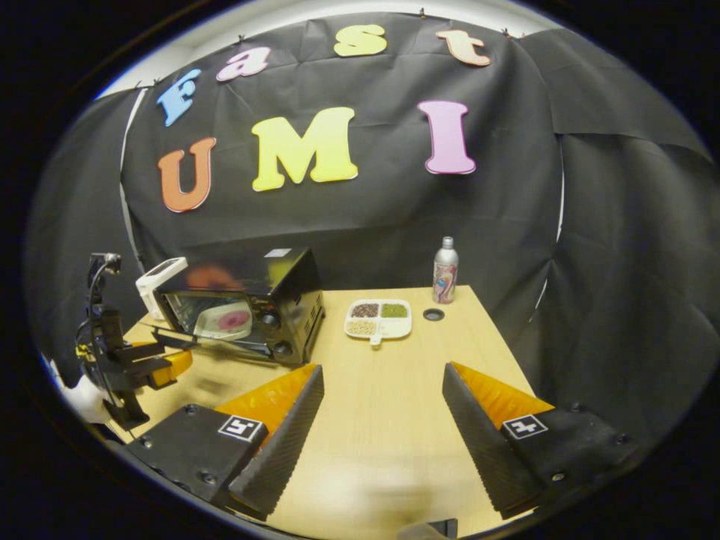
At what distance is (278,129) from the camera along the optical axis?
635mm

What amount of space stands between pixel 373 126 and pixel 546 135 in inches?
25.00

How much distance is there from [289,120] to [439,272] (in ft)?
2.376

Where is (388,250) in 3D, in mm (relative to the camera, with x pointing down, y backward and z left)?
(-70, -766, -92)

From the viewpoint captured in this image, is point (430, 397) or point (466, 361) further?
point (466, 361)

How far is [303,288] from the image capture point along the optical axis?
0.492 metres

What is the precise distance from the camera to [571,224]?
22.62 inches

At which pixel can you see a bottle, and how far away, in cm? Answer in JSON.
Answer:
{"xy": [445, 271], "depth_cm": 57.3}

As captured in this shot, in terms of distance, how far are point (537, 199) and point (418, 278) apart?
1.803 ft

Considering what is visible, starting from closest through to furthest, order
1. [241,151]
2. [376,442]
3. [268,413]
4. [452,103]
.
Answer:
[268,413]
[376,442]
[452,103]
[241,151]

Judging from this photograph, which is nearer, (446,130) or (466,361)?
(466,361)

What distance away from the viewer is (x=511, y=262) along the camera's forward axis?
739 millimetres

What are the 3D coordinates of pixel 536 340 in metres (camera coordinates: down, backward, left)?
(0.350, -0.794, -0.764)

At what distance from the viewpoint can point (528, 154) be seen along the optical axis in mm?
579

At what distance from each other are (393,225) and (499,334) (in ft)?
1.552

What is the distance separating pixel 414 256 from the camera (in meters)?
0.766

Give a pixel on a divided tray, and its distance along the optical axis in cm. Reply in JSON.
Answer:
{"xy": [378, 318], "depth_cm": 56.0}

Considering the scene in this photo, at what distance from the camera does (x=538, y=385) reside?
71.2 cm

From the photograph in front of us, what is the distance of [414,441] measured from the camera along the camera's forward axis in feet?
0.849
